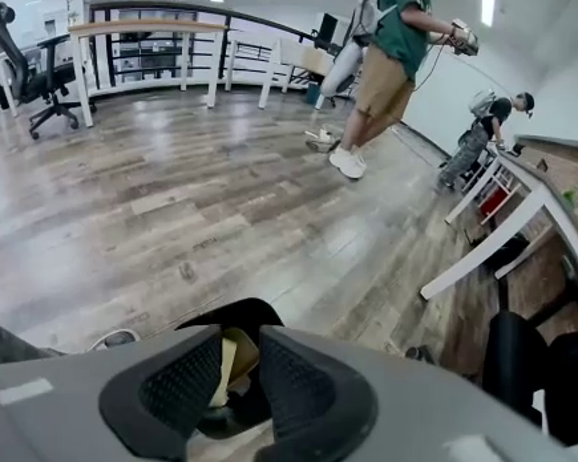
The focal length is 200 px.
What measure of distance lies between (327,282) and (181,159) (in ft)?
3.321

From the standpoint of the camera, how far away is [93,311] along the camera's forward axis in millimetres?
410

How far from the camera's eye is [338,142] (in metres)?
1.801

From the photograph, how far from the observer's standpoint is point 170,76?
6.069ft

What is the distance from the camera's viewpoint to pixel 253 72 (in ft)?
8.399

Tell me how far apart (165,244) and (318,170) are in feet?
3.708

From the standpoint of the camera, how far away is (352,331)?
0.724 m

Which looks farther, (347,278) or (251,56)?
(251,56)

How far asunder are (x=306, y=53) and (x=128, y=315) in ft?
8.874

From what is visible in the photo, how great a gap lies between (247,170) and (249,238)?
1.667ft

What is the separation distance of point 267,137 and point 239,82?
1.693m

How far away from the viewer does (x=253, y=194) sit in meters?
1.014

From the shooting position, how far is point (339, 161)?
61.02 inches

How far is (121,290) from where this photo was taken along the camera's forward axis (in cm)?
49.1

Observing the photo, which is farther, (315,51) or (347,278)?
(315,51)

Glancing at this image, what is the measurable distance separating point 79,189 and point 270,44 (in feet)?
6.804

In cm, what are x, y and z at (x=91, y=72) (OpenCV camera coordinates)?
(-208.8, -184.7, 115.8)

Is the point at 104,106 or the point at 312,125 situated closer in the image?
the point at 104,106

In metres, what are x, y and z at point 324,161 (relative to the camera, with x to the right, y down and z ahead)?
(0.294, -0.543, 1.562)

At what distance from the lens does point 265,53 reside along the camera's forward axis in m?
2.514

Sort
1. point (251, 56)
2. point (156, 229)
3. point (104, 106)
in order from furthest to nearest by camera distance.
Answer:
1. point (251, 56)
2. point (104, 106)
3. point (156, 229)

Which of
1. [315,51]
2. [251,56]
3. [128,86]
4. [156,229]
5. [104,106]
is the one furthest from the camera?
[251,56]

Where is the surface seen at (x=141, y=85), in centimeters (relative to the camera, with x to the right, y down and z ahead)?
(-156.3, -168.3, 154.2)
